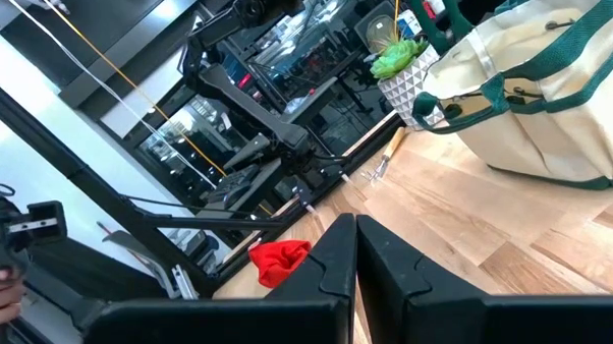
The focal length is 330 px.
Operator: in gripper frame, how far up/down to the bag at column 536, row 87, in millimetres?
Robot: Up 26 mm.
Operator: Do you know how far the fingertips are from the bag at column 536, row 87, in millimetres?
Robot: 242 mm.
